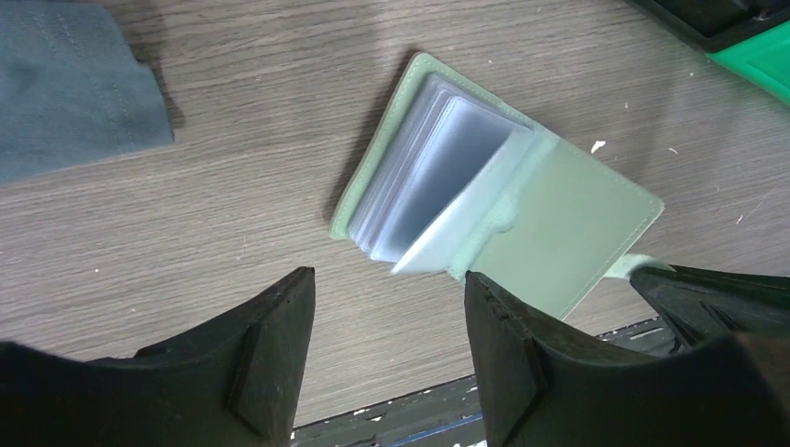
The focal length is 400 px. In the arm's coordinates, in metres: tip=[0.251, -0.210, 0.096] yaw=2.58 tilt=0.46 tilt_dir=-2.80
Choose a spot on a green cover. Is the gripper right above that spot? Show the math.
Green cover: pixel (755, 58)
Where the gripper would land: (346, 188)
Error right in the image: about 0.201 m
Error up in the image: about 0.064 m
Image right, in the arm's axes = (cos(yaw), sin(yaw)) = (cos(2.58), sin(2.58)) = (-0.846, 0.533)
Image up, in the arm's axes = (-sin(yaw), cos(yaw)) = (-0.533, -0.846)
Move = error right * image right + error up * image up = 0.201 * (-0.846, 0.533) + 0.064 * (-0.533, -0.846) = (-0.204, 0.053) m
New position = tip + move = (0.251, -0.210) + (-0.204, 0.053) = (0.047, -0.157) m
Distance to move = sqrt((-0.204)^2 + 0.053^2) = 0.211 m
Lined up (within 0.02 m)? 0.211 >= 0.02, so no
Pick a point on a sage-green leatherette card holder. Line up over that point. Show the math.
Sage-green leatherette card holder: pixel (571, 213)
Where the gripper would land: (346, 188)
Error right in the image: about 0.115 m
Error up in the image: about -0.012 m
Image right, in the arm's axes = (cos(yaw), sin(yaw)) = (cos(2.58), sin(2.58)) = (-0.846, 0.533)
Image up, in the arm's axes = (-sin(yaw), cos(yaw)) = (-0.533, -0.846)
Move = error right * image right + error up * image up = 0.115 * (-0.846, 0.533) + (-0.012) * (-0.533, -0.846) = (-0.091, 0.071) m
New position = tip + move = (0.251, -0.210) + (-0.091, 0.071) = (0.160, -0.139) m
Distance to move = sqrt((-0.091)^2 + 0.071^2) = 0.115 m
Lined up already (within 0.02 m)? 0.115 >= 0.02, so no
